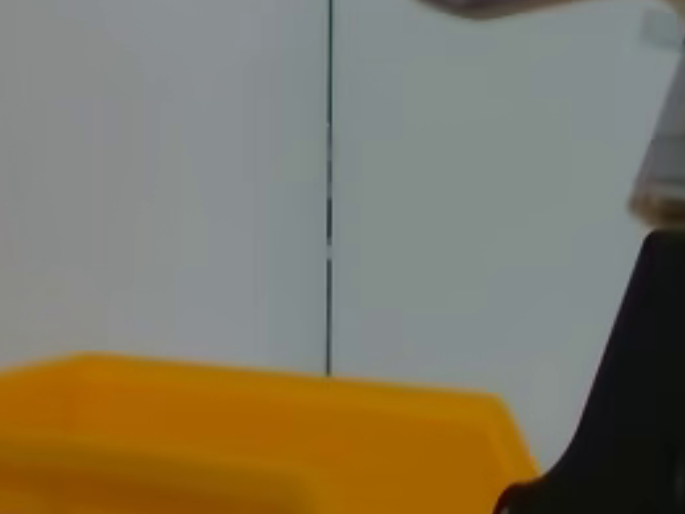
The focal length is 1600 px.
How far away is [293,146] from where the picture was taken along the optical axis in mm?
888

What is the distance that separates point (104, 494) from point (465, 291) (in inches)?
18.12

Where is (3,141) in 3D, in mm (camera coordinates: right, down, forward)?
(-141, -48, 658)

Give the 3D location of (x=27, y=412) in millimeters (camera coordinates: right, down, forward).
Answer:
(-116, 58, 587)

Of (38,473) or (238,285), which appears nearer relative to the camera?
(38,473)

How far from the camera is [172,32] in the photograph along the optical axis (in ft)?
2.526

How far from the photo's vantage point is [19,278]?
0.675 meters

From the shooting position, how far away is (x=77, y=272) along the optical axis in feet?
2.336

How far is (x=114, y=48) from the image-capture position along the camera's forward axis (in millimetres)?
727

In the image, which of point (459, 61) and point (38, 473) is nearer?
point (38, 473)

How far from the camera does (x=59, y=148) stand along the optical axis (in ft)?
2.278

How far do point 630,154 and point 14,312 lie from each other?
1.174 feet

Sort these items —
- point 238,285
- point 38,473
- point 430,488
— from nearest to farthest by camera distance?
point 38,473 → point 430,488 → point 238,285

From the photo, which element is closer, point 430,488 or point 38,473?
point 38,473

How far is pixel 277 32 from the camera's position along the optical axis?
0.864m

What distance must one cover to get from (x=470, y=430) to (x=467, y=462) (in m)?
0.011

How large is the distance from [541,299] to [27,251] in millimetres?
325

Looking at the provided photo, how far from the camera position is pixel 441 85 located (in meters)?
0.897

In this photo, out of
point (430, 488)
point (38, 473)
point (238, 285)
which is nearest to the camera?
point (38, 473)

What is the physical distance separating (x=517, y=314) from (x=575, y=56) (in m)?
0.144

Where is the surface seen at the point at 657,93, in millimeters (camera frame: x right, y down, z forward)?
(164, -86, 857)

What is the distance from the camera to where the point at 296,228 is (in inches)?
35.32

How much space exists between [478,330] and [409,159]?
0.339 feet
